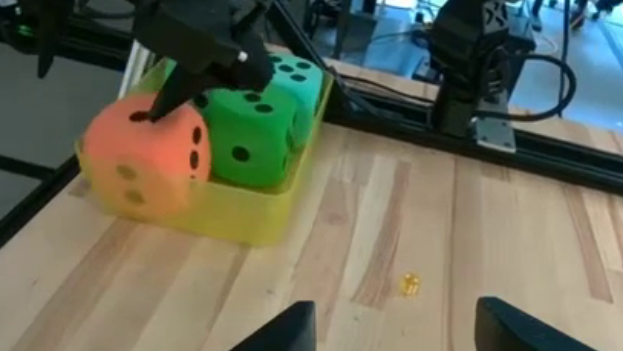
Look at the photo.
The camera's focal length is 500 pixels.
Q1. Which of the two, the yellow tray @ (247,207) or the green die @ (254,131), is farther from the gripper's fingertips right now?
A: the yellow tray B: the green die
A1. B

Q2. In a straight line, is the orange-red die @ (147,157) more than 60cm from where the gripper's fingertips are?
A: No B: Yes
A2. A

